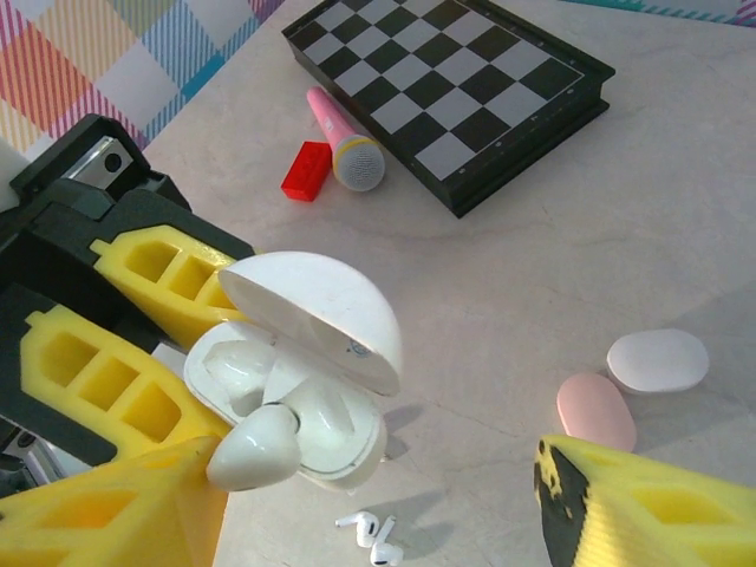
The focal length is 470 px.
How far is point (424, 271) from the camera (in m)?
0.417
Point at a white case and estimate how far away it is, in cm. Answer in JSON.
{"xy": [658, 359], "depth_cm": 30.4}
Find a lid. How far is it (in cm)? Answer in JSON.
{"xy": [313, 319], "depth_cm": 9.2}
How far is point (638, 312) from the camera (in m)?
0.346
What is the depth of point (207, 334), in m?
0.107
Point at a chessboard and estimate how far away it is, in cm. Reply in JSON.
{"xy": [455, 83], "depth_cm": 45.0}
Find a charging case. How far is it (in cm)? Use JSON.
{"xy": [337, 443], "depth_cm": 9.1}
